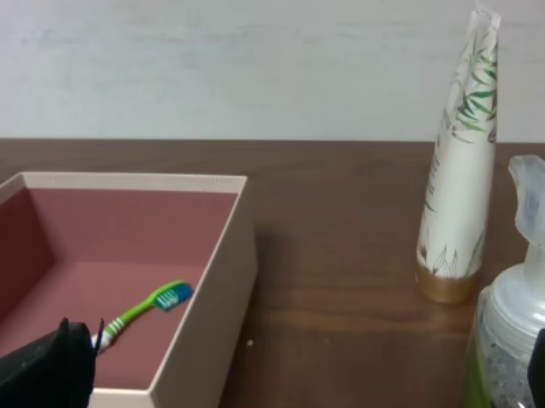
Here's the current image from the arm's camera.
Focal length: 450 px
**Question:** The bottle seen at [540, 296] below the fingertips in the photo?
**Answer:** no

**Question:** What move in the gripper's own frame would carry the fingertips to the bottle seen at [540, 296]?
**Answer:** right: 8.4 cm, then down: 2.8 cm, then forward: 6.0 cm

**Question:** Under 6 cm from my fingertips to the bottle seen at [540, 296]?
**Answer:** no

